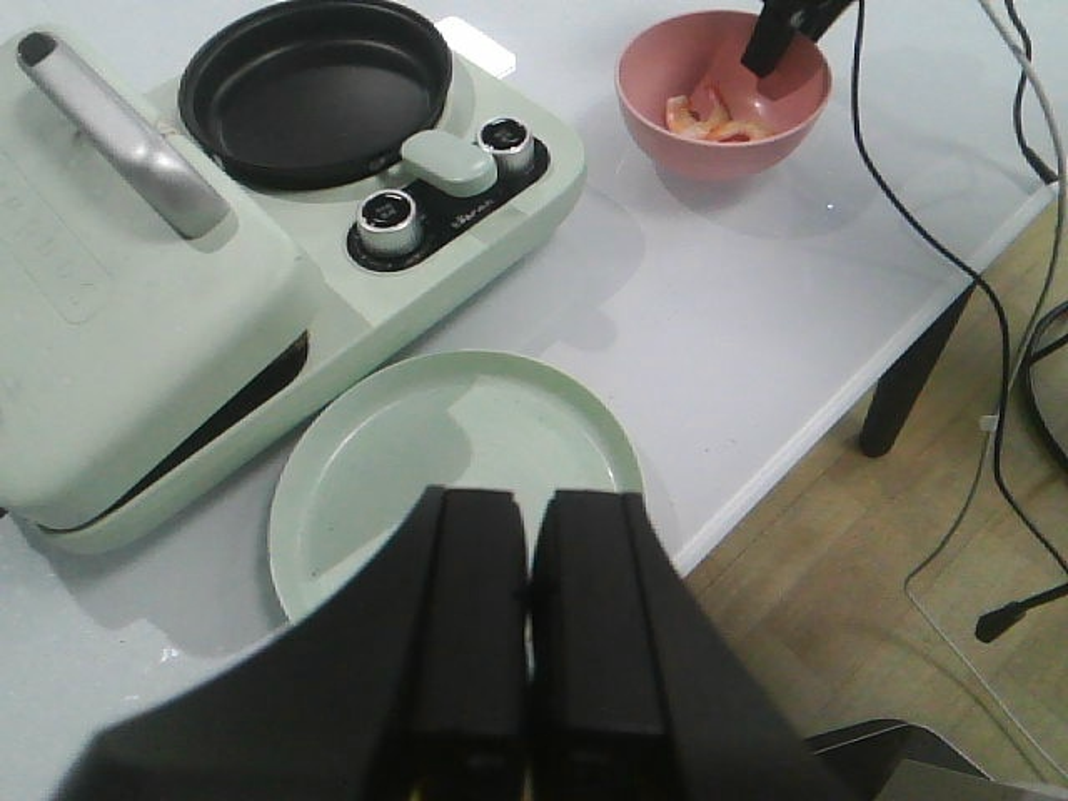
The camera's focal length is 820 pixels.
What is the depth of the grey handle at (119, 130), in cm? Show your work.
Real size ~ 2.2 cm
Edge pixels: (98, 151), (137, 114)
Size in pixels = sqrt((137 - 98)**2 + (151 - 114)**2) = 54 px
Distance from the camera = focal length * real size / size in pixels = 820 * 2.2 / 54 = 33.4 cm
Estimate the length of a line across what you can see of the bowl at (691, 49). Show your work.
Real size ~ 12.8 cm
Edge pixels: (618, 95), (828, 95)
Size in pixels = 828 - 618 = 210 px
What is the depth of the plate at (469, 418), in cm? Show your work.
Real size ~ 17.7 cm
Edge pixels: (271, 513), (612, 414)
Size in pixels = sqrt((612 - 271)**2 + (513 - 414)**2) = 355 px
Distance from the camera = focal length * real size / size in pixels = 820 * 17.7 / 355 = 40.9 cm
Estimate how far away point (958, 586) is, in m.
1.179
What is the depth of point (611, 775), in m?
0.071
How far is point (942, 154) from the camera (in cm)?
54.9
